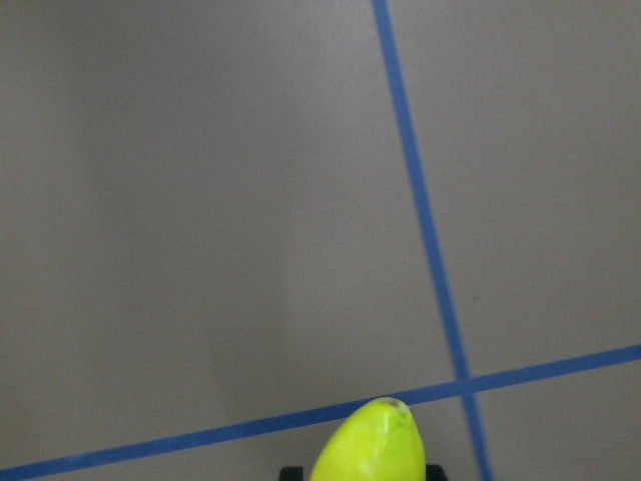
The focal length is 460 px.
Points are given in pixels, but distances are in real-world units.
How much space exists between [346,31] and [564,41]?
153 mm

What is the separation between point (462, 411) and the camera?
0.316 metres

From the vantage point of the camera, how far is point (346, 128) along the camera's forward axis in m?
0.318

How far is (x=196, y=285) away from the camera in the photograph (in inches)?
12.43

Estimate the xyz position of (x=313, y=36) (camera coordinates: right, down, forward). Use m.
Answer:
(-0.005, -0.140, 0.319)

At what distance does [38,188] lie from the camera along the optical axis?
0.315 meters

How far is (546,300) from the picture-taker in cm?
31.8

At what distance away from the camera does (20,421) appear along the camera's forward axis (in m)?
0.313

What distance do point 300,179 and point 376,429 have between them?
20.8cm

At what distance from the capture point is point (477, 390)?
1.039 ft

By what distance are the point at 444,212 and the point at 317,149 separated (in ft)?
0.319

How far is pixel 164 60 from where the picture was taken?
1.041 ft

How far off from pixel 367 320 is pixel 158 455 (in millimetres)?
169

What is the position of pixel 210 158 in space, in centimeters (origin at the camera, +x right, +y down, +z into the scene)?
(-7.5, -5.5, 31.7)

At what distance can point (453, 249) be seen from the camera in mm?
318

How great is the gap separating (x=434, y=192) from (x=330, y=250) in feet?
0.269

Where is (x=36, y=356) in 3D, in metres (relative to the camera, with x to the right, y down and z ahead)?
(-0.194, 0.080, 0.314)

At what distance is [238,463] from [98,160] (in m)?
0.228
